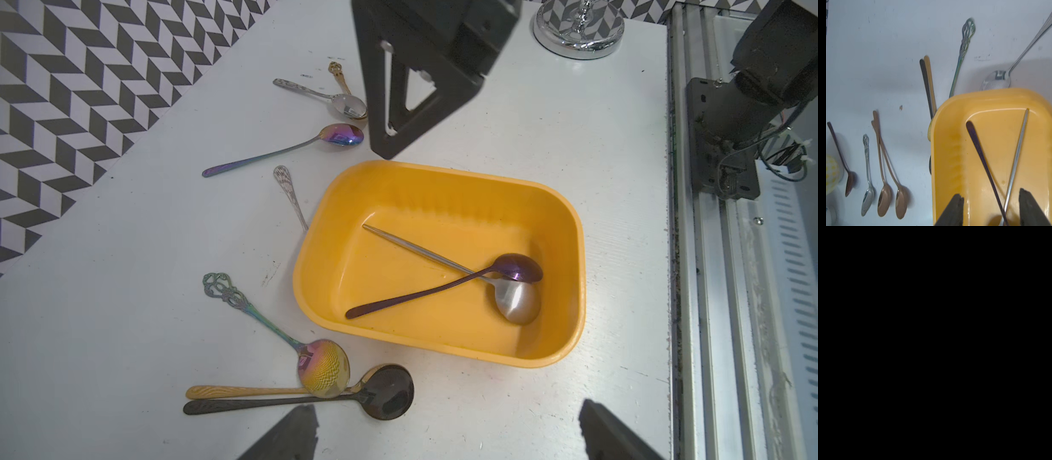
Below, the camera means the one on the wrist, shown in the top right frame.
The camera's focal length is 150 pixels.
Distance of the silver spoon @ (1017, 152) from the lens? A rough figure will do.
~0.20 metres
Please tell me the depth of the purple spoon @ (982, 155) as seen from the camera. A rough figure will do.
~0.23 metres
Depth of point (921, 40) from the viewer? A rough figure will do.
~0.33 metres
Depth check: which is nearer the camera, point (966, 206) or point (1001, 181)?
point (1001, 181)
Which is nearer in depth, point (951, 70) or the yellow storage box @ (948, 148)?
the yellow storage box @ (948, 148)
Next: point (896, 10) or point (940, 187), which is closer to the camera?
point (940, 187)
